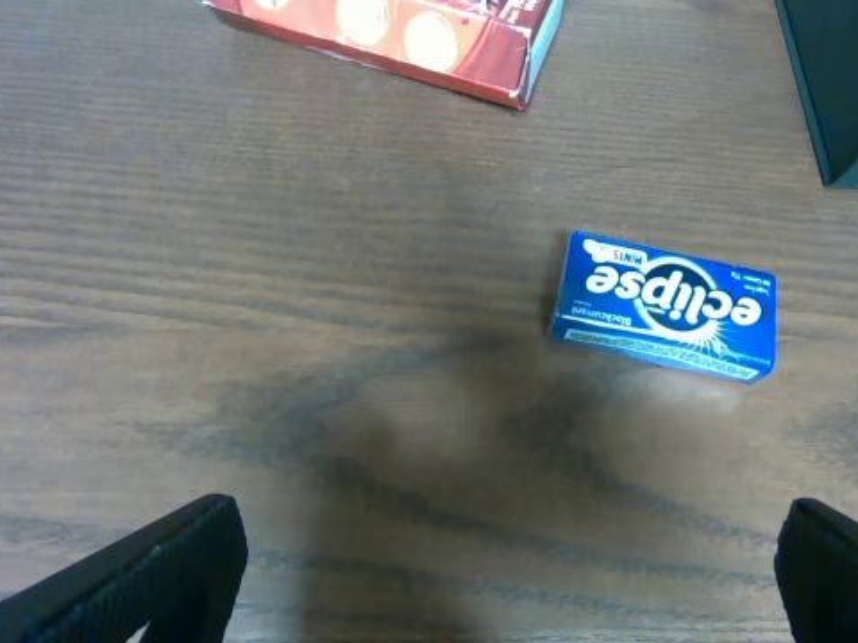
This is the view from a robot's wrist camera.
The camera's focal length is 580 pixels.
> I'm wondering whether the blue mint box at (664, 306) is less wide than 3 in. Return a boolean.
True
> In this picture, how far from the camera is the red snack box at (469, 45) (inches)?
8.9 in or so.
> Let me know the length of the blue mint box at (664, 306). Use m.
My estimate is 0.075 m.
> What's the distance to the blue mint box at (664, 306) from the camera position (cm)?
That's 19.8 cm.
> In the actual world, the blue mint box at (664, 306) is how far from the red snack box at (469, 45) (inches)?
Straight line: 5.0 in.
